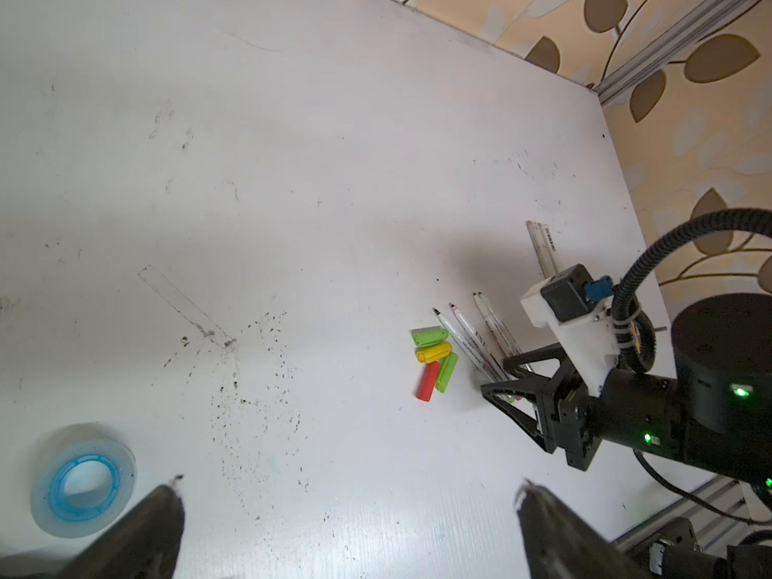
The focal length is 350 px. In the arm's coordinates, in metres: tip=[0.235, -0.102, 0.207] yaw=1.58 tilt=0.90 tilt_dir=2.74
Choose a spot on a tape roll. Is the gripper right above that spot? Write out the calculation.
Tape roll: at (45, 483)
Spot straight below the gripper: (231, 465)
Error right in the image ≈ -0.107 m
Error up in the image ≈ -0.004 m
Image right, in the arm's axes = (cos(yaw), sin(yaw)) = (cos(1.58), sin(1.58)) = (-0.009, 1.000)
Image up, in the arm's axes = (-sin(yaw), cos(yaw)) = (-1.000, -0.009)
Move = error right × image right + error up × image up = -0.107 × (-0.009, 1.000) + (-0.004) × (-1.000, -0.009) = (0.005, -0.107) m
New position = tip + move = (0.235, -0.102) + (0.005, -0.107) = (0.240, -0.209) m
Distance to move = √(0.005² + (-0.107)²) = 0.107 m
Lined up (within 0.02 m)? 0.107 ≥ 0.02, so no
